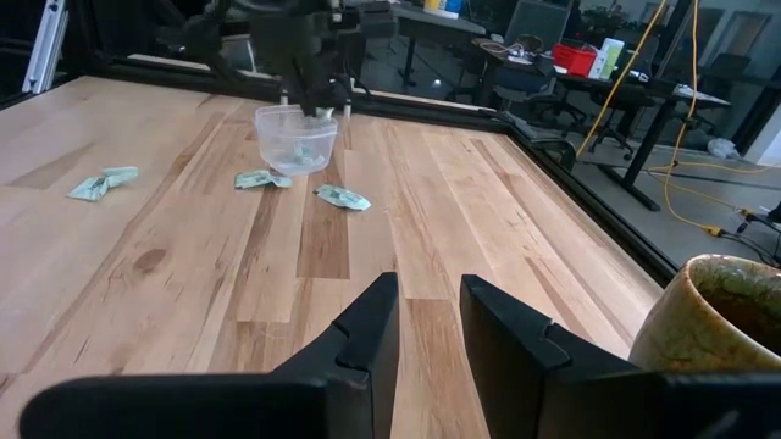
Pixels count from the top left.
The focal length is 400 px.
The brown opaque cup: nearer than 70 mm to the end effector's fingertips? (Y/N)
N

